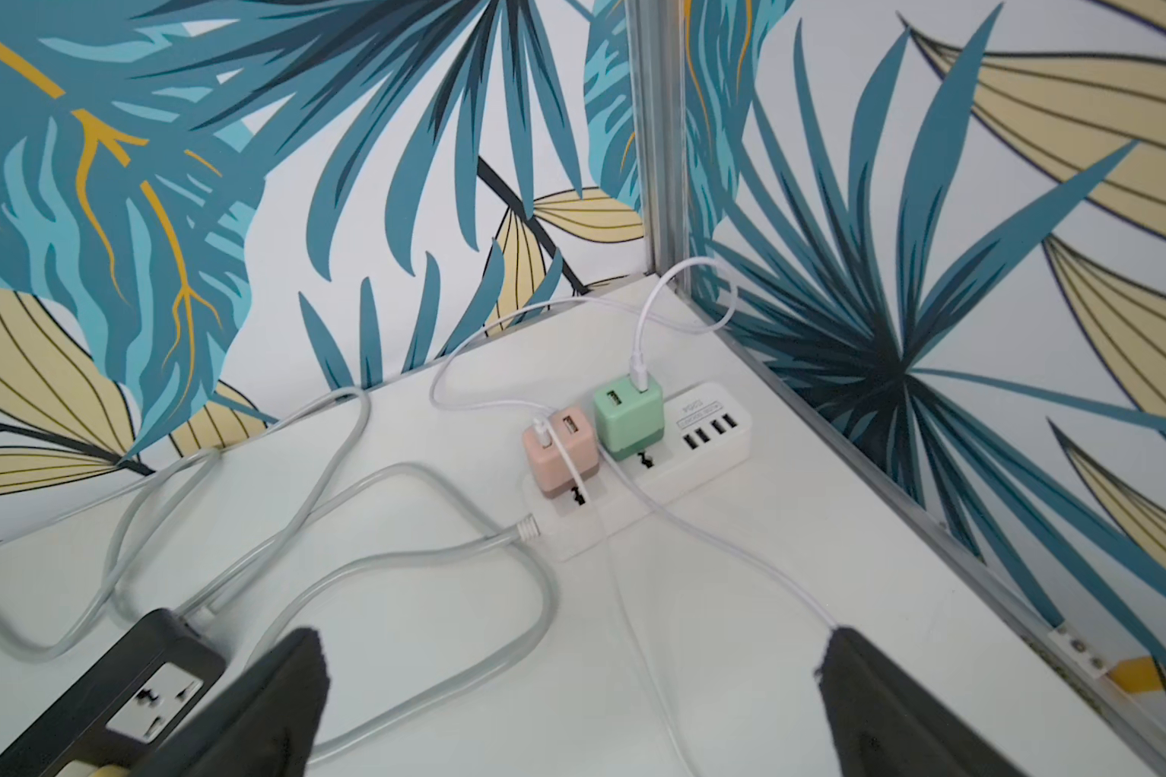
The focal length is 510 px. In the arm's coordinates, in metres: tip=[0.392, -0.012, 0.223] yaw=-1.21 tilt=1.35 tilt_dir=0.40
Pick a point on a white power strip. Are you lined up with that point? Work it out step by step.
White power strip: at (706, 442)
Where the gripper would land if it went straight down: below the picture
Gap right in the picture ≈ 0.057 m
Gap up in the picture ≈ 0.188 m
Picture right, in the arm's axes = (cos(yaw), sin(yaw)) = (cos(-1.21), sin(-1.21)) = (0.353, -0.936)
Picture up, in the arm's axes = (-sin(yaw), cos(yaw)) = (0.936, 0.353)
Move = gap right × picture right + gap up × picture up = 0.057 × (0.353, -0.936) + 0.188 × (0.936, 0.353) = (0.196, 0.013) m
New position = tip + move = (0.392, -0.012) + (0.196, 0.013) = (0.588, 0.001) m
Length of the move = √(0.196² + 0.013²) = 0.196 m
Lined up (within 0.02 m)? 0.196 ≥ 0.02, so no
